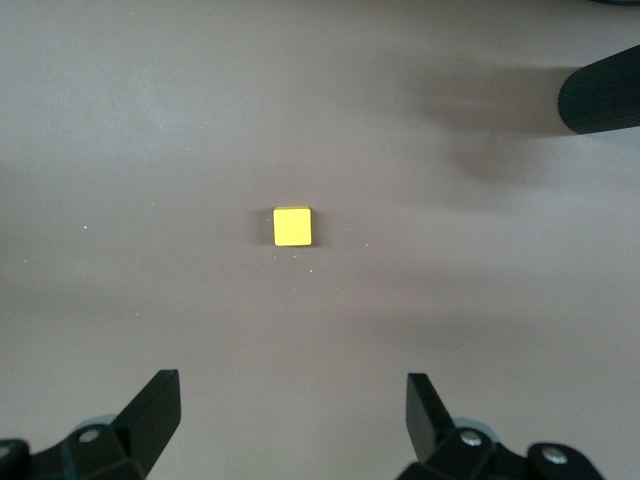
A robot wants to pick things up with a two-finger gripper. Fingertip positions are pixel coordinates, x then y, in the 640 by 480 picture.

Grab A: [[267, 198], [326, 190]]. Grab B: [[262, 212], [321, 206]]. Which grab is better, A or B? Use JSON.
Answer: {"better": "B", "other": "slips"}

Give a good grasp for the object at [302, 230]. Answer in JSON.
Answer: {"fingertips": [[268, 224], [317, 224]]}

